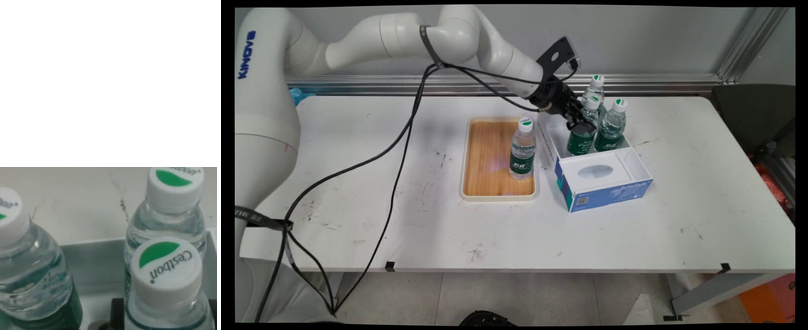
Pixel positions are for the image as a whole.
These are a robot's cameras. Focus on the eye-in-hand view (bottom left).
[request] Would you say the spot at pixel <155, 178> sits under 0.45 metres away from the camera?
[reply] Yes.
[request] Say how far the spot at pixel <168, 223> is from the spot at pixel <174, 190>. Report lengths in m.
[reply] Approx. 0.028 metres.
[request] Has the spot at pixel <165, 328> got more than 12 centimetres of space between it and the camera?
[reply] Yes.
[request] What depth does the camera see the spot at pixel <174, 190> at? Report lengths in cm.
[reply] Approx. 18.4 centimetres.
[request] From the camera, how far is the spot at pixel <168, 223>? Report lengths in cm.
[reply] Approx. 20.6 centimetres.
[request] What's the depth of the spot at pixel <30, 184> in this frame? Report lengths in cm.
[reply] Approx. 46.5 centimetres.
